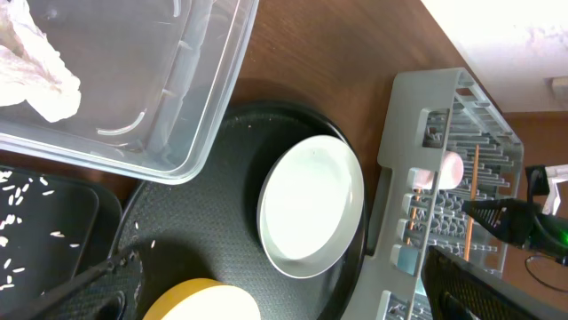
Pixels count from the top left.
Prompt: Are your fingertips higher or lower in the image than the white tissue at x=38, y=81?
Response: lower

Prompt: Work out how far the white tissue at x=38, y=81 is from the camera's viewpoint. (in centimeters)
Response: 16.3

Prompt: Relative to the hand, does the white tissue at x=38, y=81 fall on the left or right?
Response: left

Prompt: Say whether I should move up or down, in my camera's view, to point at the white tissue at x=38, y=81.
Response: up

